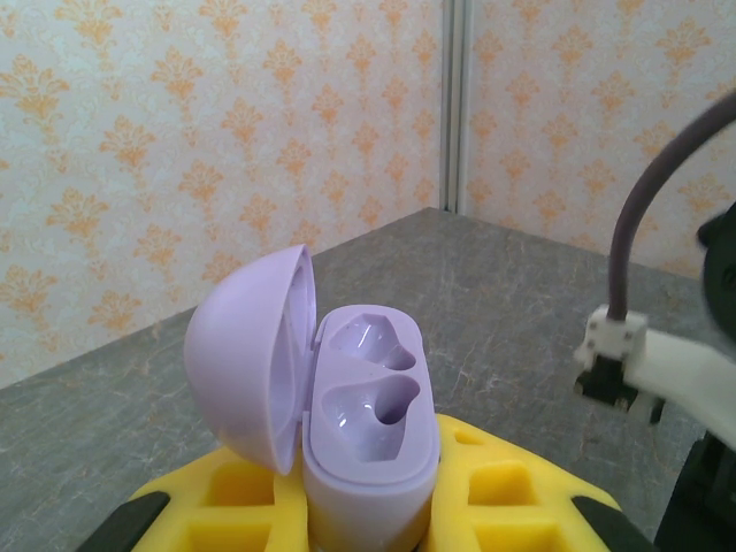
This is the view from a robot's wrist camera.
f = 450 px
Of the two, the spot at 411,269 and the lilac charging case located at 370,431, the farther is the spot at 411,269.
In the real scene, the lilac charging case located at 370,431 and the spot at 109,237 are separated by 53 cm, point to point.
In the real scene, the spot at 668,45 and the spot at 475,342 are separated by 47 cm, point to point.
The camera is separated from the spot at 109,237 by 51 cm.
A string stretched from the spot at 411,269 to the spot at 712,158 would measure 42 cm.
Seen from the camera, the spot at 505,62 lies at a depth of 74 cm.
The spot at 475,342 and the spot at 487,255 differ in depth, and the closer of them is the spot at 475,342.
